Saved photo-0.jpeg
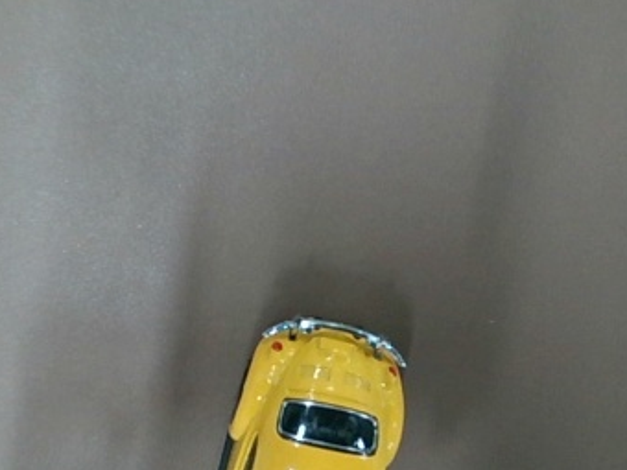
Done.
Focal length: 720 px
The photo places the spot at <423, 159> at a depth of 20.9 cm.
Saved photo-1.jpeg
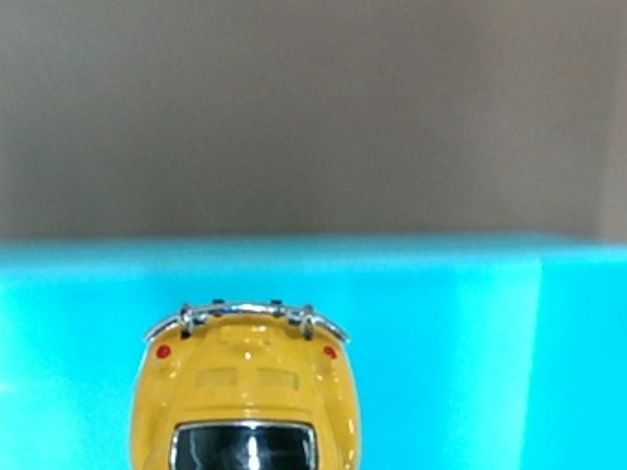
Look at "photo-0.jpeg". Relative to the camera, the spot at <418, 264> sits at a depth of 21.1 cm.
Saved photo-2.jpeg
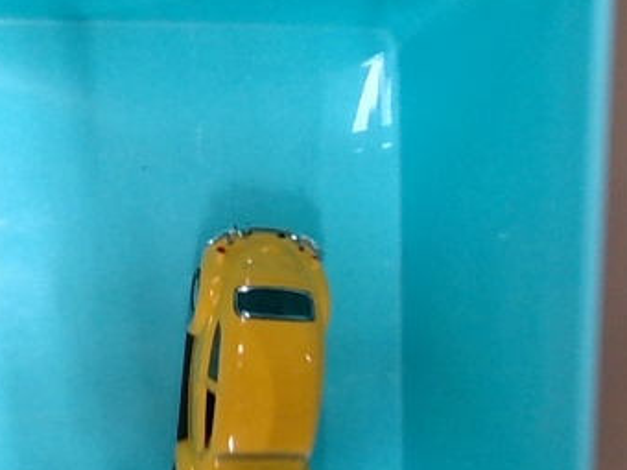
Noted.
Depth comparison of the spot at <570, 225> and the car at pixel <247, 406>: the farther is the car at pixel <247, 406>.
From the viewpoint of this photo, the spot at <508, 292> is 21.3 cm away.
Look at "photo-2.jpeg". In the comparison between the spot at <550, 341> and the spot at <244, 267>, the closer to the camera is the spot at <550, 341>.
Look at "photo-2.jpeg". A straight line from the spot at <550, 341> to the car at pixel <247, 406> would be 9.2 cm long.
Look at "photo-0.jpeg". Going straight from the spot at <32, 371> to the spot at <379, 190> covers 11.2 cm.
